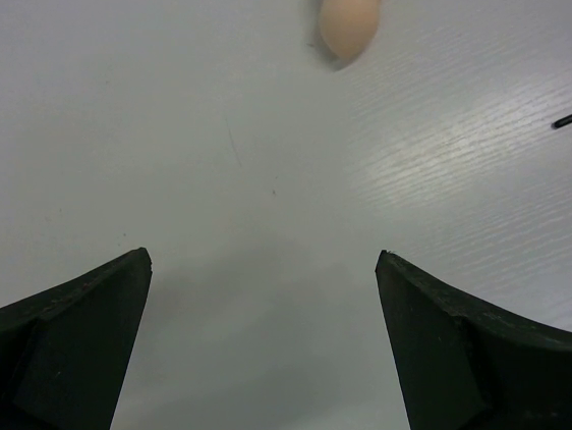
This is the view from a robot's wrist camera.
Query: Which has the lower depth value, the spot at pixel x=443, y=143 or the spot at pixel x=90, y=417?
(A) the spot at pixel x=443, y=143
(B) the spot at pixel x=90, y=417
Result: B
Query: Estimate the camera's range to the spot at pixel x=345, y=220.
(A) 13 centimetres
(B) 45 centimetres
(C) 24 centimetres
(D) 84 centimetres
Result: C
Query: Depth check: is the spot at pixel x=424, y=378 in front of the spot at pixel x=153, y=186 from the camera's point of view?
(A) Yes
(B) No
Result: A
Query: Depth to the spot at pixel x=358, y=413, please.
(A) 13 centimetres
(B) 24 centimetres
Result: B
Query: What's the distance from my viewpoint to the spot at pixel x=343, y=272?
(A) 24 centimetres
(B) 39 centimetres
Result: A
